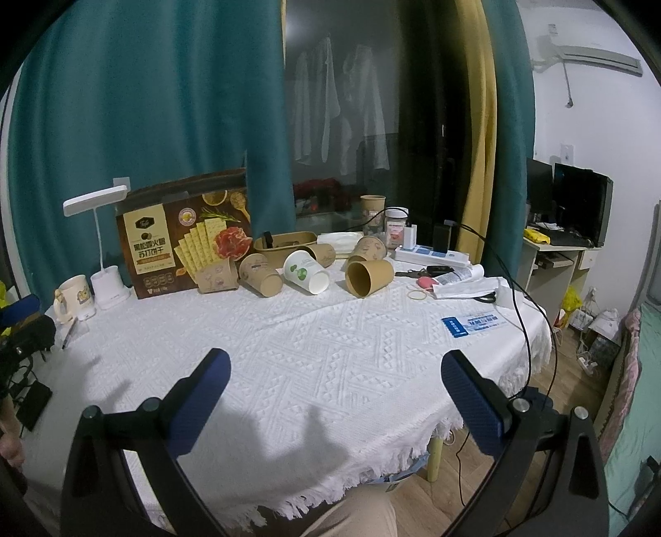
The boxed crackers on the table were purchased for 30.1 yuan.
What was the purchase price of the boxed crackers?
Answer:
30.1 yuan
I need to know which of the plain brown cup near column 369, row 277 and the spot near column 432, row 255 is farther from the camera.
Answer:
The spot near column 432, row 255.
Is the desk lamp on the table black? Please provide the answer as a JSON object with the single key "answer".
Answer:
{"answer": "no"}
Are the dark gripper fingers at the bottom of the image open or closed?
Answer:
Open
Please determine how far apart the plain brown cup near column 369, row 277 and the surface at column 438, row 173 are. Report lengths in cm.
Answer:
81.0 centimeters.
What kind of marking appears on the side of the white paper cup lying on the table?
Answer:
Green printed marks
